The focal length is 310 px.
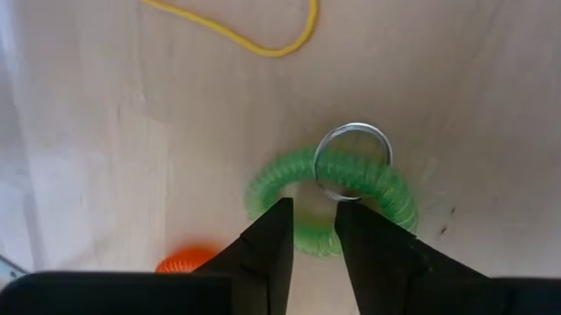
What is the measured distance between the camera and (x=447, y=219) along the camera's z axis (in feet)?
0.282

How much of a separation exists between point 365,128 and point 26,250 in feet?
0.732

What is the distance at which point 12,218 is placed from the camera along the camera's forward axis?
0.186m

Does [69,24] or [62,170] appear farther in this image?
[62,170]

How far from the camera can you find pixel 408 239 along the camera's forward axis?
2.87 inches

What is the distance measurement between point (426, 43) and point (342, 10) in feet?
0.071

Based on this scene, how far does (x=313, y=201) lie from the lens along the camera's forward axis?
3.92 inches

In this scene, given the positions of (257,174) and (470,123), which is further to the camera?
(257,174)

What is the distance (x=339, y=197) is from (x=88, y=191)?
0.392 feet

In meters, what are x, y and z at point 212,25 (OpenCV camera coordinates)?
(-0.020, -0.039, 0.091)

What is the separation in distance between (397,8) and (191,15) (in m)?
0.058

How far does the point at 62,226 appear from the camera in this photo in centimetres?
16.8

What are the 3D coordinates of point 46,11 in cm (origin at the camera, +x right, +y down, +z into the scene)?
(-8.4, -5.3, 11.3)

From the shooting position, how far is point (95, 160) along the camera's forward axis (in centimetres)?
13.5

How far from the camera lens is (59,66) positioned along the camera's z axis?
0.121 metres

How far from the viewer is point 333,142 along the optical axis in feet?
0.289

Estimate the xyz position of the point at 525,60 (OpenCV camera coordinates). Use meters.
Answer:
(0.054, -0.021, 0.066)

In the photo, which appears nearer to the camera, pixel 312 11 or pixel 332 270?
pixel 312 11

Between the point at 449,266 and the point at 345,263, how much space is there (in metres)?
0.043

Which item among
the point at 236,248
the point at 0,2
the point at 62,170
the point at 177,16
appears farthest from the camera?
the point at 62,170

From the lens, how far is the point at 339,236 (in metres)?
0.102

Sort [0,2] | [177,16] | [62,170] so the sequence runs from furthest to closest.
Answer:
1. [62,170]
2. [0,2]
3. [177,16]

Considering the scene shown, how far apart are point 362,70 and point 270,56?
1.01 inches
